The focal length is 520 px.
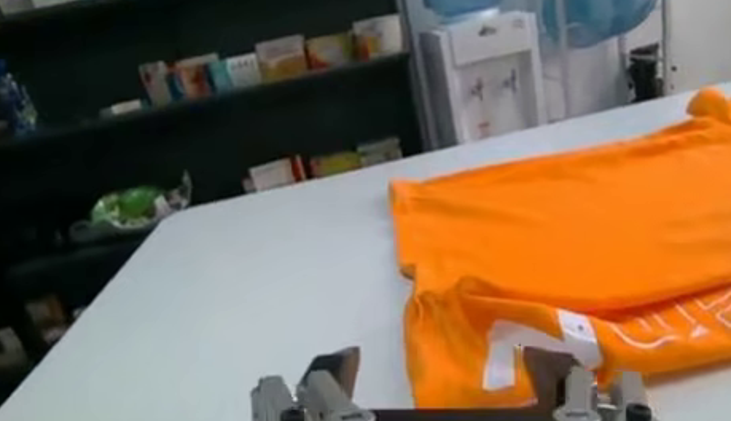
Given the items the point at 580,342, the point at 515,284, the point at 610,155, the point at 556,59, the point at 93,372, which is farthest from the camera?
the point at 556,59

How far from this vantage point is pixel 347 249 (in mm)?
443

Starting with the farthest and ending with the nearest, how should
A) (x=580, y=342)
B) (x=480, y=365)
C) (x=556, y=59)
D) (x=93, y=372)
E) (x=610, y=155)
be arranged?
(x=556, y=59) > (x=610, y=155) > (x=93, y=372) > (x=480, y=365) > (x=580, y=342)

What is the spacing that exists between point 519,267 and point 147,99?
178.1 cm

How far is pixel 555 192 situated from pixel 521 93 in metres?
1.219

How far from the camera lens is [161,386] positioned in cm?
32.3

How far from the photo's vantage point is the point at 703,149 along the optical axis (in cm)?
45.5

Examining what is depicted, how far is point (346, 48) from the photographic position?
5.703 ft

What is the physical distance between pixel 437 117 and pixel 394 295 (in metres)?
1.404

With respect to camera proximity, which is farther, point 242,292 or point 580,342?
point 242,292

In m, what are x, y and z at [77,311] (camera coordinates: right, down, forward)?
(-1.055, 0.375, 2.028)

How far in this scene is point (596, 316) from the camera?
0.270m

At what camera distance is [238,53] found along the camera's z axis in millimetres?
1815

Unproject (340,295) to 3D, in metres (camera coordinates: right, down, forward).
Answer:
(-0.017, 0.060, 0.372)

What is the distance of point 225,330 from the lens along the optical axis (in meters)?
0.366

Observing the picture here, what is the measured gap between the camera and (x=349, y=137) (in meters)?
1.900

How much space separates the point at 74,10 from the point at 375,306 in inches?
62.02

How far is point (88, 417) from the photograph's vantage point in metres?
0.312

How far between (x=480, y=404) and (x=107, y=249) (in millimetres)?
1697

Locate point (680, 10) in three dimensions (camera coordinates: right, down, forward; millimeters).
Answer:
(1180, -751, 1864)

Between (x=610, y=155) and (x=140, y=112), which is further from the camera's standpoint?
(x=140, y=112)

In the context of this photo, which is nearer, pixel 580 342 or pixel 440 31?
pixel 580 342

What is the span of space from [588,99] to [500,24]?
0.669 metres
